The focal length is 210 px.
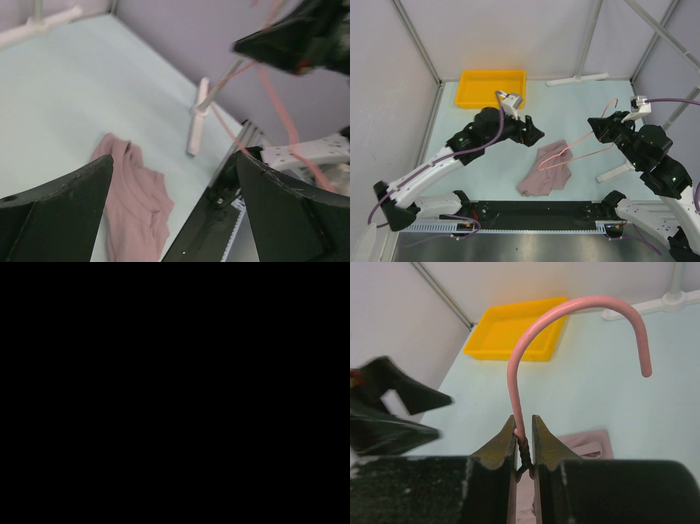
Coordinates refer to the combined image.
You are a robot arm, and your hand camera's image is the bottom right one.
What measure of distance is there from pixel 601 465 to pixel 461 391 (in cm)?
82.1

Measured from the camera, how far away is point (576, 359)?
0.646m

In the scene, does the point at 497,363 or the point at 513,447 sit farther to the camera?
the point at 497,363

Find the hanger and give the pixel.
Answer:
(596,299)

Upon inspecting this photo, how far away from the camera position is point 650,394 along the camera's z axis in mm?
501

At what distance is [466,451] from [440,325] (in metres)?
0.599

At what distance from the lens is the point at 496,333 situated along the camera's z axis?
89.6 cm

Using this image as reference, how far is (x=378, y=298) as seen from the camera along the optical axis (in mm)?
734

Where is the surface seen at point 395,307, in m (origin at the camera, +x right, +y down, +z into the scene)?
(-0.487, -0.322, 0.781)

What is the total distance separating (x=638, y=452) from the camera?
45.2 centimetres

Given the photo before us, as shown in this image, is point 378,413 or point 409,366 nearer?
point 378,413

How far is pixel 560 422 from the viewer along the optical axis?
565mm

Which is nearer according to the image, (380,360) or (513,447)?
(513,447)

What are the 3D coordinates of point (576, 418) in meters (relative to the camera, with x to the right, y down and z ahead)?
(0.125, 0.063, 0.551)

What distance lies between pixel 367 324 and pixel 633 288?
0.863 m

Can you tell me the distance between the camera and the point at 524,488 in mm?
464

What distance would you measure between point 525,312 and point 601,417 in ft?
1.750

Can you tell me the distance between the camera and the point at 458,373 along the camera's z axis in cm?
87.3
